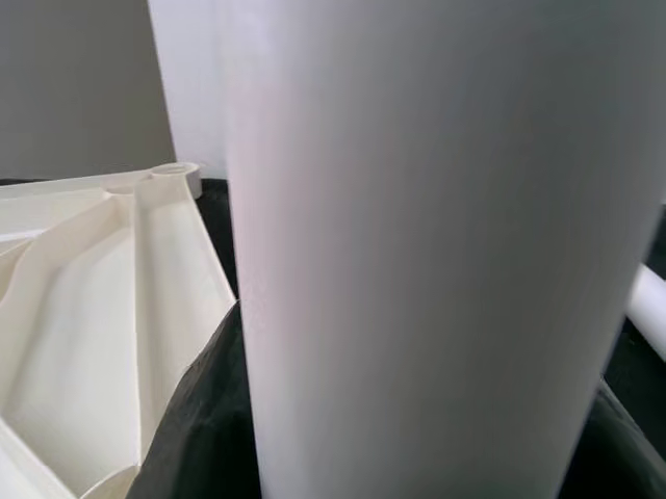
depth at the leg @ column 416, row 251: 45 millimeters
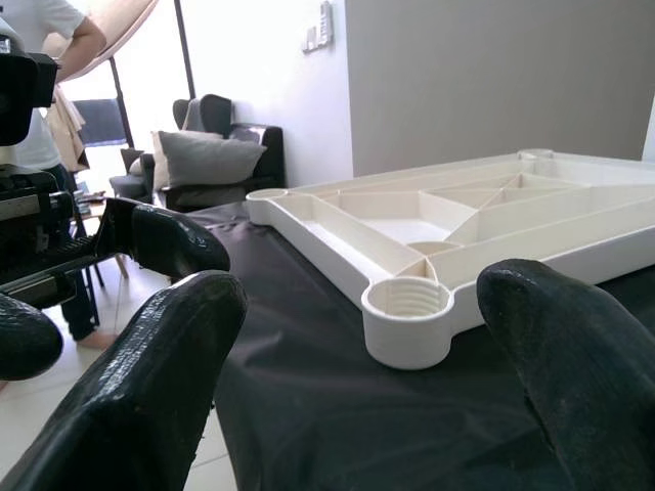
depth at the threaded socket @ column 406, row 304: 253 millimeters
